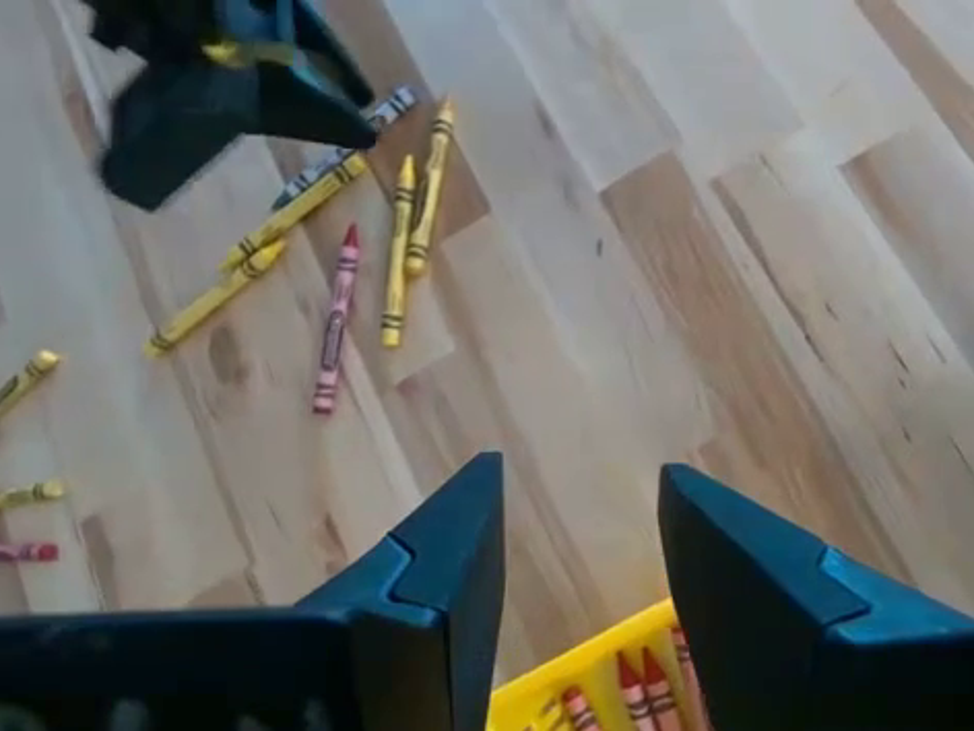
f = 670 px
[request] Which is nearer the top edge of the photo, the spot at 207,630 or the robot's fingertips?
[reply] The robot's fingertips.
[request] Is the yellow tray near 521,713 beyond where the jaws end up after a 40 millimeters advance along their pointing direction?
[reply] Yes.
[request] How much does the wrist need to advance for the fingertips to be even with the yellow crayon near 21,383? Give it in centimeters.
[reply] Approx. 23.7 centimeters.
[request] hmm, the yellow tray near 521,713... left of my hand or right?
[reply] Left.
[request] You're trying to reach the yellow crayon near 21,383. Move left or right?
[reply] Left.
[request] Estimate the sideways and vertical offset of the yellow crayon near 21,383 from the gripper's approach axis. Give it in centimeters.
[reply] Left: 28.9 centimeters; down: 7.6 centimeters.
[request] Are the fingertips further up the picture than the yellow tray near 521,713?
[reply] Yes.
